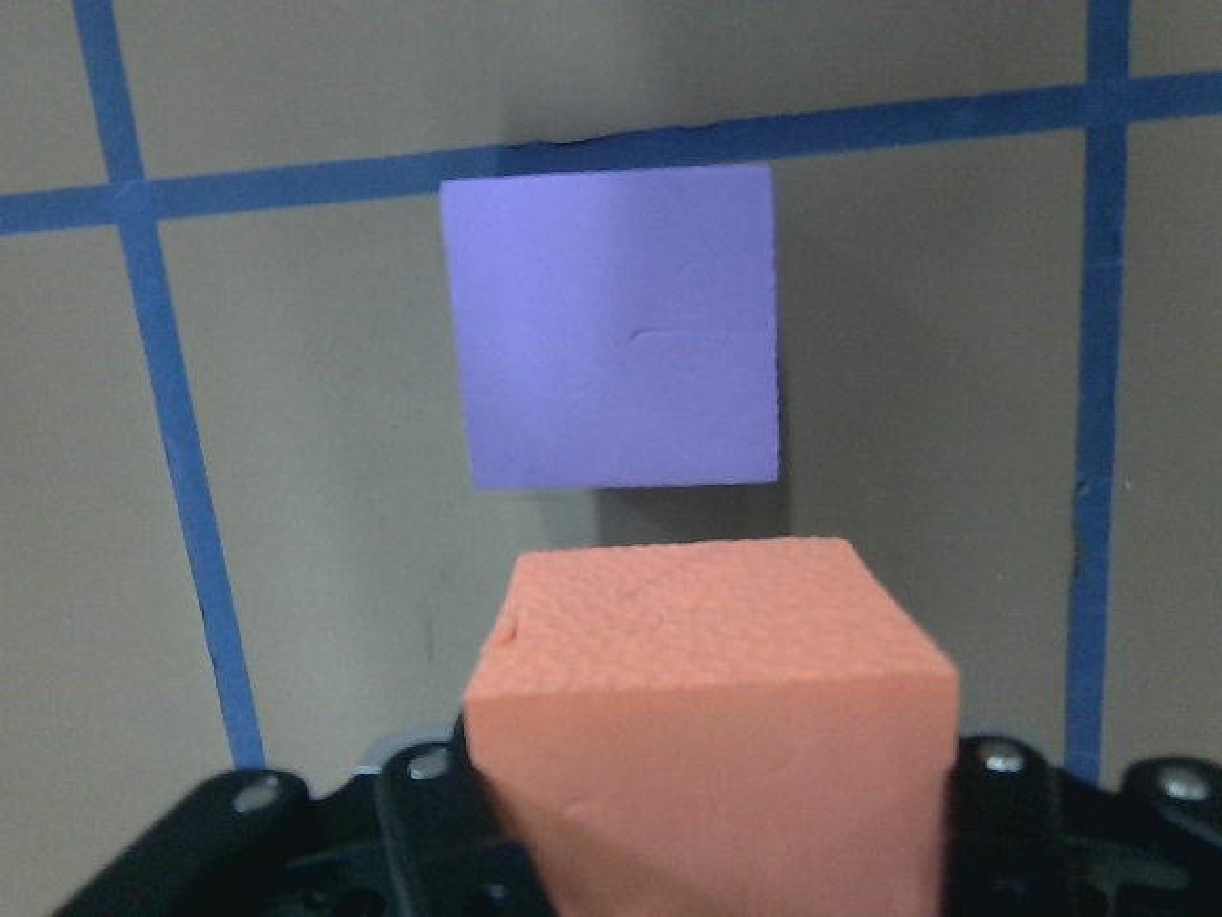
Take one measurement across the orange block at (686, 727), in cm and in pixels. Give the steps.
True size: about 5.8 cm
Endpoints: (466, 727), (955, 727)
Size in pixels = 955 - 466 = 489 px
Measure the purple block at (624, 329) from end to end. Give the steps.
True size: about 6.0 cm
Endpoints: (456, 336), (776, 323)
Size in pixels = sqrt((776 - 456)^2 + (336 - 323)^2) = 320 px
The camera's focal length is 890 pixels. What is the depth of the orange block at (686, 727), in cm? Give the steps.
Depth = focal length * true size / size in pixels = 890 * 5.8 / 489 = 10.6 cm
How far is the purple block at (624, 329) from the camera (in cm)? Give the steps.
Depth = focal length * true size / size in pixels = 890 * 6.0 / 320 = 16.7 cm
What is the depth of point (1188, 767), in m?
0.104
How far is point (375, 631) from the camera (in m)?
0.251
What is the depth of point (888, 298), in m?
0.223
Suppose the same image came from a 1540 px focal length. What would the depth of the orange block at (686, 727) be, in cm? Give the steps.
Depth = focal length * true size / size in pixels = 1540 * 5.8 / 489 = 18.3 cm
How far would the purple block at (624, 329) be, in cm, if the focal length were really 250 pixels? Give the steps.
Depth = focal length * true size / size in pixels = 250 * 6.0 / 320 = 4.7 cm
